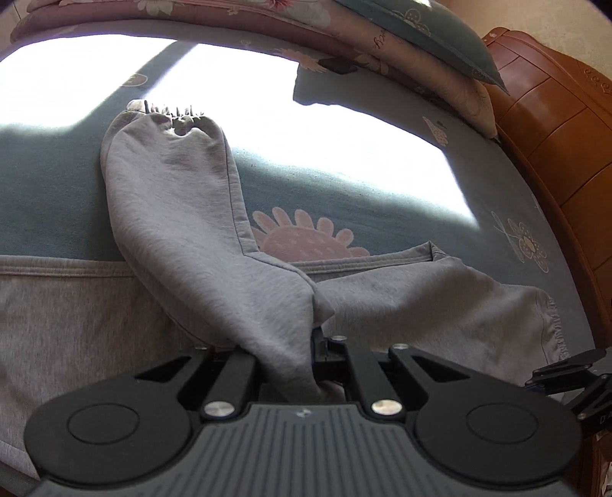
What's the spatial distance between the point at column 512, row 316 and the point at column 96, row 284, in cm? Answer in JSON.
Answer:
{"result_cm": 48.8}
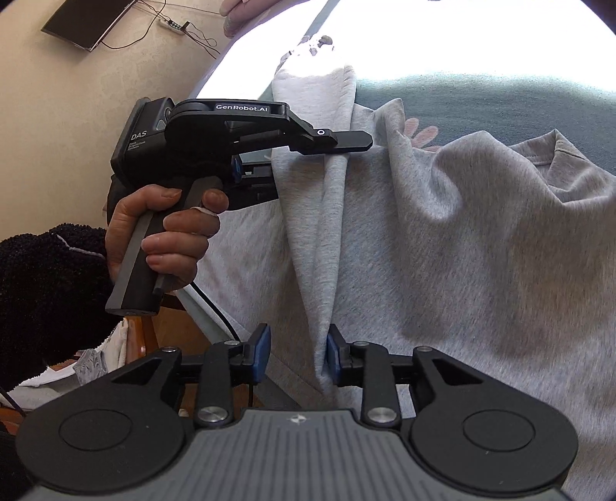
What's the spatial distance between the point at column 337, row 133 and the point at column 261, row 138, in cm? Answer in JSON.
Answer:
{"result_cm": 6.1}
